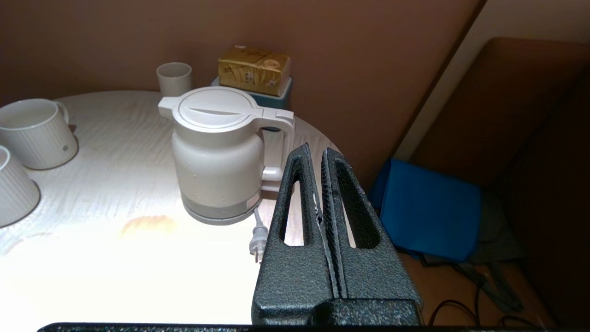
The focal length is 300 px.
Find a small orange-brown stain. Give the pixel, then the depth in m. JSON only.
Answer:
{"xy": [147, 225], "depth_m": 0.485}

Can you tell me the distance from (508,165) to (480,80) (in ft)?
1.05

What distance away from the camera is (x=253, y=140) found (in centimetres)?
42.4

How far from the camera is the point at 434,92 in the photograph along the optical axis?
746 millimetres

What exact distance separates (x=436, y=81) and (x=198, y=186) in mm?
628

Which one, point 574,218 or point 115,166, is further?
point 574,218

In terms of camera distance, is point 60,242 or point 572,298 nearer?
point 60,242

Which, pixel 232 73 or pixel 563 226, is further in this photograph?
pixel 563 226

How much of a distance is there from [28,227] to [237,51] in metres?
0.48

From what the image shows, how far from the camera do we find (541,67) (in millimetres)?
647

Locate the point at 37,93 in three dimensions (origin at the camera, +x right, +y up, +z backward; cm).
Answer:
(-67.5, 19.7, -77.3)

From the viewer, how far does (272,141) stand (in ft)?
2.18

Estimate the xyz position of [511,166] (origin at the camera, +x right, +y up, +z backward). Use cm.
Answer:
(62.2, 0.6, -84.6)

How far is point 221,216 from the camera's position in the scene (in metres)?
0.48

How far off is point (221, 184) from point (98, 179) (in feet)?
0.91

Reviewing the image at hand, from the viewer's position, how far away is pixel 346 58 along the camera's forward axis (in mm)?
708

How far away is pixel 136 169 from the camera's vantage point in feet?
1.85

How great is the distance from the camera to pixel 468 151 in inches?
32.84
